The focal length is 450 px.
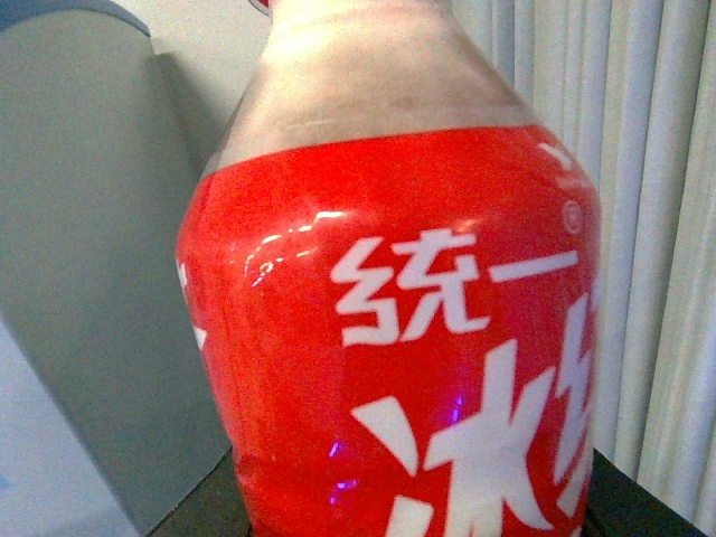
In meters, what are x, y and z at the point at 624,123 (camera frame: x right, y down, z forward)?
(0.201, -0.114, 0.333)

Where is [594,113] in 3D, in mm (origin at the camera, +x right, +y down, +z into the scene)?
(200, -136, 373)

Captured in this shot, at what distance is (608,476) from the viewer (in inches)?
2.75

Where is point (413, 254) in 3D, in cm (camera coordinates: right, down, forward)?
(0.7, -0.3, 5.8)

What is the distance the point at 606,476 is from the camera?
70 millimetres

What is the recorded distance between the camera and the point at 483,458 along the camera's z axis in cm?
6.2

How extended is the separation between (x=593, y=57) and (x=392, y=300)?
1.288 ft

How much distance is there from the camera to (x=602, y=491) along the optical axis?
6.7 centimetres

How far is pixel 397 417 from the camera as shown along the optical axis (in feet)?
0.20

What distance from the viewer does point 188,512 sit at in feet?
0.21

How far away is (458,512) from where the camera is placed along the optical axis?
62 mm

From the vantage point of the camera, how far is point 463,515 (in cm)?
6.2

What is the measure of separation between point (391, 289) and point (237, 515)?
0.04 m

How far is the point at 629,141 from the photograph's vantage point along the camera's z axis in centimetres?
33.8
